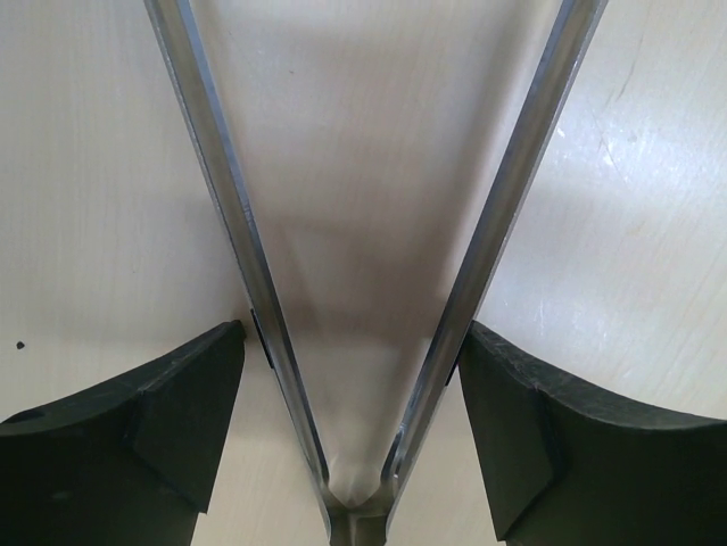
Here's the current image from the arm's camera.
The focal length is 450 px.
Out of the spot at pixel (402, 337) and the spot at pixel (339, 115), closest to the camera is the spot at pixel (339, 115).
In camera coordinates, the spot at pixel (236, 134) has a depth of 0.13 m.
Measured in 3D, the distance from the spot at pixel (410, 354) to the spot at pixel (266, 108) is 0.09 m.
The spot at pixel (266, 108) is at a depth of 0.13 m.
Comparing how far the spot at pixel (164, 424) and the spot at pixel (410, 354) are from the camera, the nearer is the spot at pixel (164, 424).
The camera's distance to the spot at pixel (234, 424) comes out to 0.17 m.
